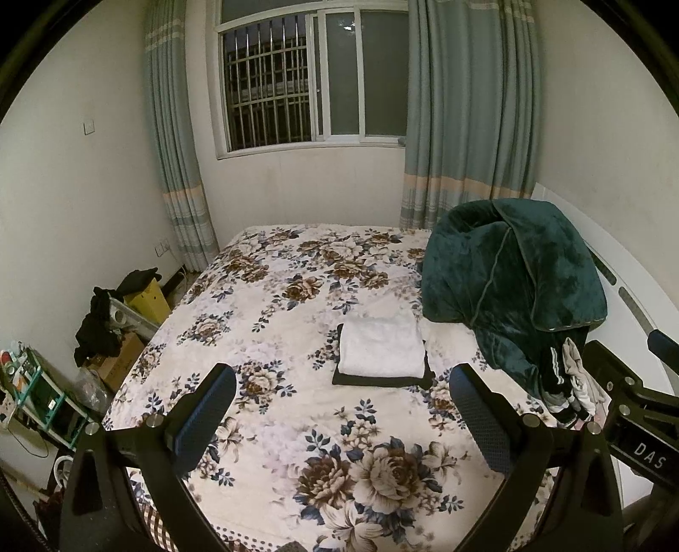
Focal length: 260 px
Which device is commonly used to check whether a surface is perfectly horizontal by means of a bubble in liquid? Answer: A spirit level
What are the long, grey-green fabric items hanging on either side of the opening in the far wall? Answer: They are curtains.
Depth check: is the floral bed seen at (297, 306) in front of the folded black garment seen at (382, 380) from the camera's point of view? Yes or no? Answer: No.
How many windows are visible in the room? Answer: One window
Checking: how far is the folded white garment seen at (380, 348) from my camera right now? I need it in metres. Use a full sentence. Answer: The estimated depth of the folded white garment seen at (380, 348) from the camera is 0.576 m.
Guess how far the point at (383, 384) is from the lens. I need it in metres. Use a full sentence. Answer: Judging by eye, the point at (383, 384) is 0.570 m from the camera.
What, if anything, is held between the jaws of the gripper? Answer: Nothing is held
